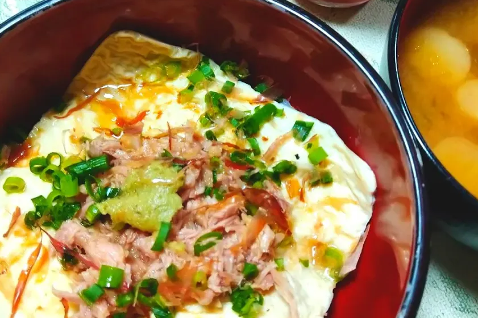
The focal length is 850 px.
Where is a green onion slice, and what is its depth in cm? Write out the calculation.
Position in the image: (89, 166)
Opposite edges: (67, 172), (108, 162)
Span in the image = sqrt((108 - 67)^2 + (172 - 162)^2) = 42 px
Actual span: about 1.2 cm
Distance from the camera = focal length * actual span / span in the image = 850 * 1.2 / 42 = 24.3 cm
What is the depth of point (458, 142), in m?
0.269
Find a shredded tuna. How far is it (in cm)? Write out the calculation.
Position in the image: (181, 231)
Opposite edges: (57, 292), (277, 188)
Span in the image = sqrt((277 - 57)^2 + (292 - 188)^2) = 243 px
Actual span: about 6.7 cm
Distance from the camera = focal length * actual span / span in the image = 850 * 6.7 / 243 = 23.4 cm
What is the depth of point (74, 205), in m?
0.240
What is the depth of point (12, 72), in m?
0.248
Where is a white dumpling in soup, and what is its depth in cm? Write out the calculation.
Position in the image: (438, 55)
Opposite edges: (410, 37), (467, 74)
Span in the image = sqrt((467 - 410)^2 + (74 - 37)^2) = 68 px
Actual span: about 2.3 cm
Distance from the camera = focal length * actual span / span in the image = 850 * 2.3 / 68 = 28.7 cm
